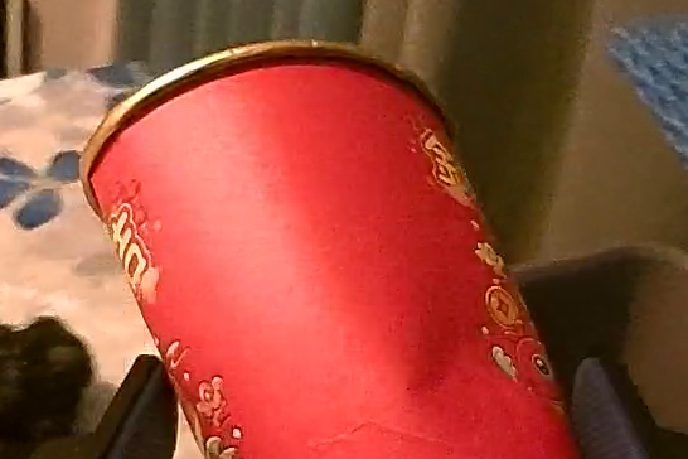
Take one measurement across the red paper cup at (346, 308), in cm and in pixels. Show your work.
Physical span ≈ 5.3 cm
Opposite edges: (174, 386), (494, 242)
Span in pixels = sqrt((494 - 174)^2 + (386 - 242)^2) = 351 px
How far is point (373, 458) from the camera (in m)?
0.09
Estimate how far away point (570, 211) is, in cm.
49.2
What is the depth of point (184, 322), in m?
0.11
